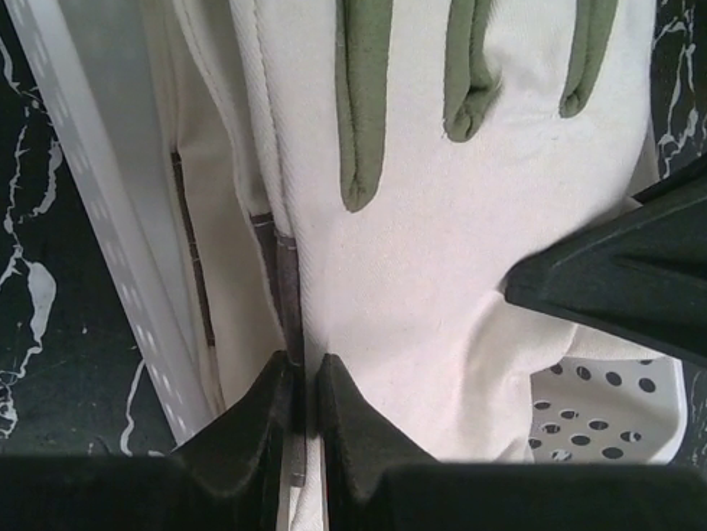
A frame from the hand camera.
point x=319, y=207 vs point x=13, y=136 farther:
Point x=13, y=136.
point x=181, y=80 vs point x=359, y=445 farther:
Point x=181, y=80.
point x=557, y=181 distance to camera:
180 mm.
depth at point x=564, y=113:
167 mm.
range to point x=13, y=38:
178 mm.
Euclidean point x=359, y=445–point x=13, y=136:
162 mm.
